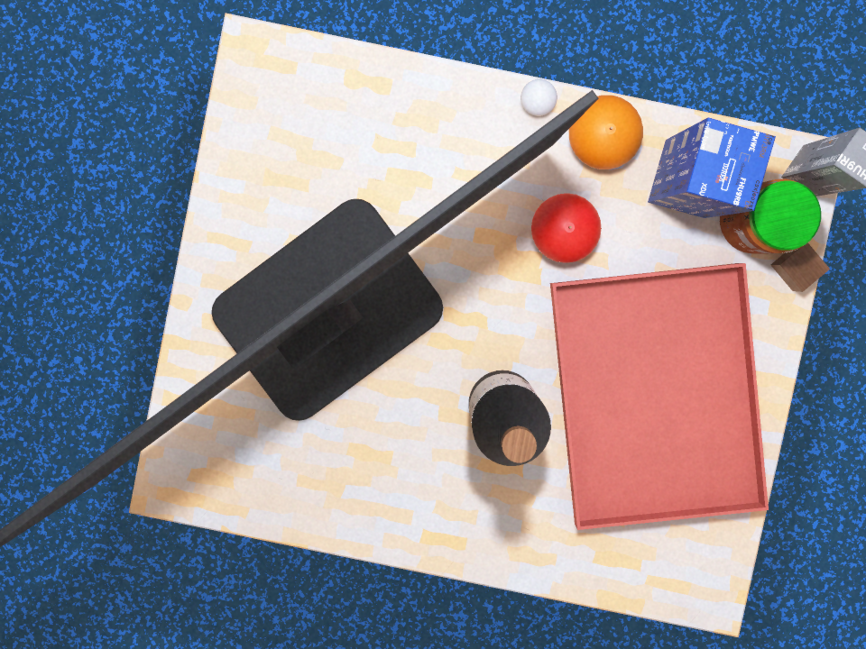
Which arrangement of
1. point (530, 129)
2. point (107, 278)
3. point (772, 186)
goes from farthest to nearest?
point (107, 278)
point (530, 129)
point (772, 186)

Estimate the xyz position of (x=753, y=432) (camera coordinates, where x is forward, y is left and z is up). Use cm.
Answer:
(133.9, -35.7, -12.0)

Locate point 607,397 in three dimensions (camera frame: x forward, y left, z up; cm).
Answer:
(134.5, -19.5, -8.2)

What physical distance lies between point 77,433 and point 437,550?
1083 millimetres

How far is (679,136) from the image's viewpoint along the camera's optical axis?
1244 mm

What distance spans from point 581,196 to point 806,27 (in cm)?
108.4

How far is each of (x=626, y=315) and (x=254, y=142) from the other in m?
0.455

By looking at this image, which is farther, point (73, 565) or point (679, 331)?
point (73, 565)

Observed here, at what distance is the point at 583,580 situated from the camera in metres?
1.360

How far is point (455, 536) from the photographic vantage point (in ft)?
4.457

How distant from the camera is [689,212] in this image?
1314mm

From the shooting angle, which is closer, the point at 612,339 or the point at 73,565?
the point at 612,339

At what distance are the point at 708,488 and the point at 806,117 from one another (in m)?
1.059

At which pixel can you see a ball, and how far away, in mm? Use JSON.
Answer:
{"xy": [538, 97], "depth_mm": 1291}

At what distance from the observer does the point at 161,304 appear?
2.202 meters

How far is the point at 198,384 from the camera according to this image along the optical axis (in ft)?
2.924

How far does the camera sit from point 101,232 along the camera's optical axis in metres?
2.195

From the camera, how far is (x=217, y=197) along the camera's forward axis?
4.394 feet
